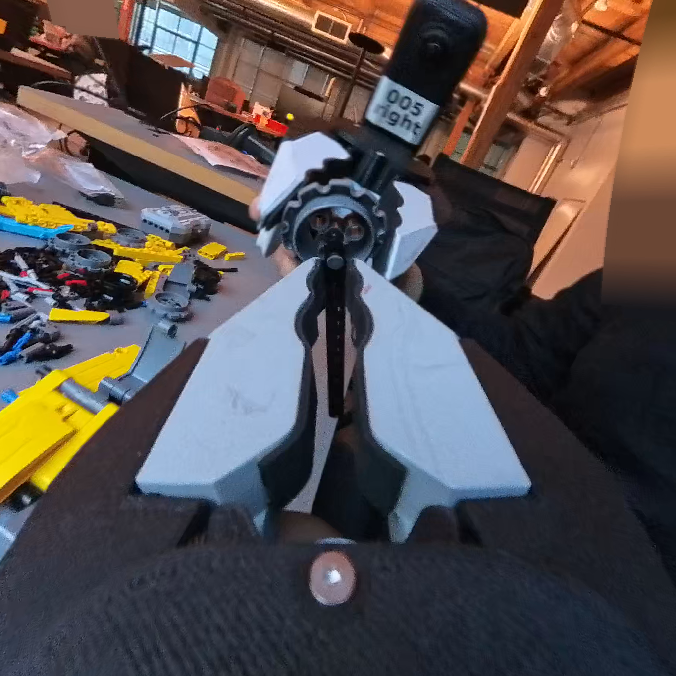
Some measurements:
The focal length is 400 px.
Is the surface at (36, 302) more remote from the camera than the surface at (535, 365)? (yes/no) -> no
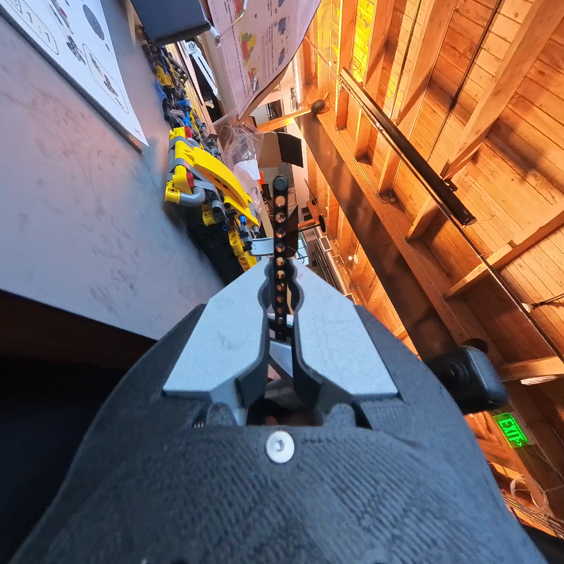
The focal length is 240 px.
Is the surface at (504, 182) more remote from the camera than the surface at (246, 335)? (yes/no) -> yes
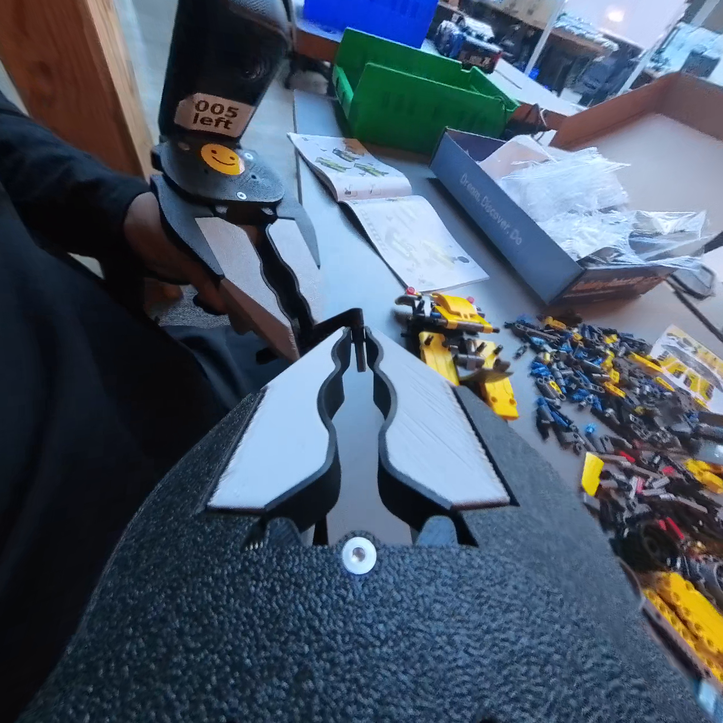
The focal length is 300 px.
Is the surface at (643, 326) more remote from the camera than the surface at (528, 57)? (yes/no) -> no
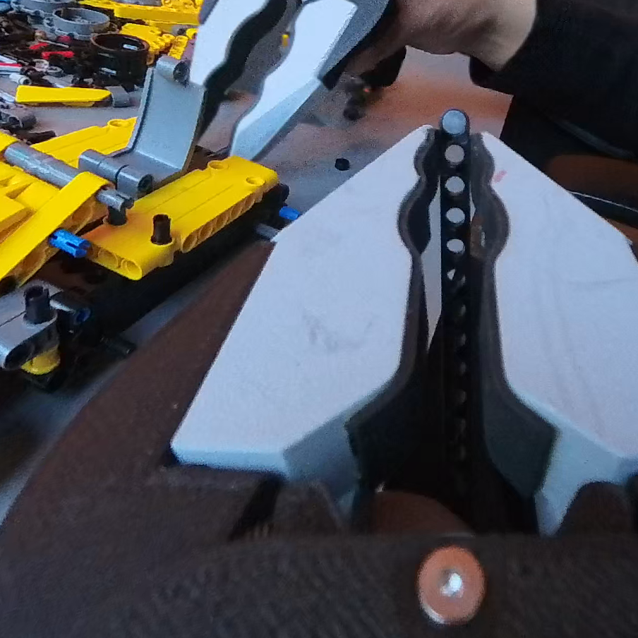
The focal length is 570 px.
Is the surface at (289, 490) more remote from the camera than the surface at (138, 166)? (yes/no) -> no
